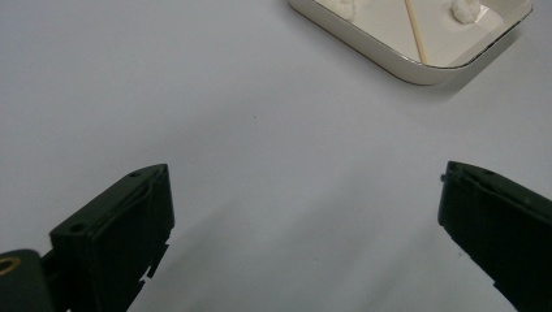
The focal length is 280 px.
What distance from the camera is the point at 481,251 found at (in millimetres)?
74

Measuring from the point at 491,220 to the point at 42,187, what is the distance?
0.16 meters

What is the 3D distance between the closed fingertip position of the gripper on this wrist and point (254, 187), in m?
0.03

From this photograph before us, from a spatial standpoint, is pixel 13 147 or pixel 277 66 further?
pixel 277 66

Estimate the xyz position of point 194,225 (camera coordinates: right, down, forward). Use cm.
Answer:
(-3.4, 2.9, 11.8)

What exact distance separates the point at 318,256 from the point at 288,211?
0.02m

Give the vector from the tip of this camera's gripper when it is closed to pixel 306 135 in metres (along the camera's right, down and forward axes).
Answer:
(0.006, -0.018, 0.035)

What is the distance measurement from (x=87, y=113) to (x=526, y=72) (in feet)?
0.91

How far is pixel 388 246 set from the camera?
119 millimetres

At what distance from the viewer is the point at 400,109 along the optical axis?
16.4cm

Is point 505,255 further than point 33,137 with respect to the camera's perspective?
No

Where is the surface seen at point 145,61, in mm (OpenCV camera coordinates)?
(-80, -58, 171)

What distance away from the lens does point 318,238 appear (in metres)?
0.12

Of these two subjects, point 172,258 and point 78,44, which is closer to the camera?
point 172,258

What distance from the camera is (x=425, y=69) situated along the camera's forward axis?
0.16 meters

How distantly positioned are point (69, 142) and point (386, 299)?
15.7 cm

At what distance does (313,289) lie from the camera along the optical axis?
0.353 ft

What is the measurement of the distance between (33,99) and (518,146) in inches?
10.39

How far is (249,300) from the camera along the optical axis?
0.10 m

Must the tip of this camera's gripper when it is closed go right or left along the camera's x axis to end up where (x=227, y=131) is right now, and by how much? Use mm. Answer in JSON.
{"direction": "left", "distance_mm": 35}

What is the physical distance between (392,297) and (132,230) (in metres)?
0.10

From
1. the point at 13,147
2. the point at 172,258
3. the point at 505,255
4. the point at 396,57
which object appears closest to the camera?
the point at 505,255

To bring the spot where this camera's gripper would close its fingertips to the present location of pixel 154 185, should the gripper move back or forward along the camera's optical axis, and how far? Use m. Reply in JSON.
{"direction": "back", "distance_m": 0.036}

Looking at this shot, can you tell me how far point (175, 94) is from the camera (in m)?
0.16

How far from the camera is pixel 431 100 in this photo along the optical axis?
170 mm

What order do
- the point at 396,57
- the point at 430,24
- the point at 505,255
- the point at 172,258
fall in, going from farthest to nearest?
the point at 430,24 → the point at 396,57 → the point at 172,258 → the point at 505,255

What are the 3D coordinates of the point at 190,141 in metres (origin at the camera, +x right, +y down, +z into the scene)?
(-0.043, -0.008, 0.141)
